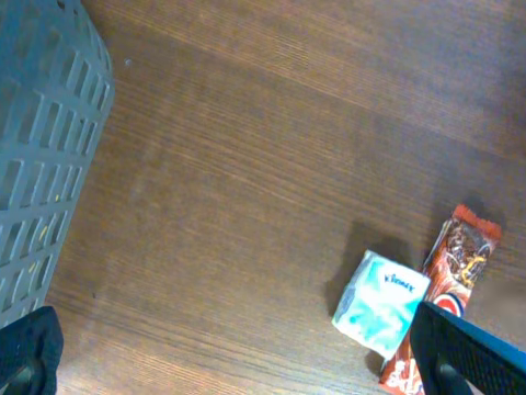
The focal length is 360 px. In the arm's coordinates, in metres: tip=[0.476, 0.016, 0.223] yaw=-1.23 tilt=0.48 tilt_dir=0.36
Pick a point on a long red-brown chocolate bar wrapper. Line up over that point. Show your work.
Long red-brown chocolate bar wrapper: at (470, 235)
Going straight down, the gripper lands at: (240, 240)
Gap right in the image ~ 0.194 m
Gap up in the image ~ 0.010 m
Image right, in the arm's axes = (cos(yaw), sin(yaw)) = (cos(-1.23), sin(-1.23)) = (0.334, -0.942)
Image up, in the arm's axes = (-sin(yaw), cos(yaw)) = (0.942, 0.334)
Move = gap right * image right + gap up * image up = 0.194 * (0.334, -0.942) + 0.010 * (0.942, 0.334) = (0.074, -0.179) m
Goal = tip + move = (0.476, 0.016) + (0.074, -0.179) = (0.550, -0.163) m
Length of the move = sqrt(0.074**2 + (-0.179)**2) = 0.194 m
Lined up to begin with (within 0.02 m)? 0.194 >= 0.02, so no
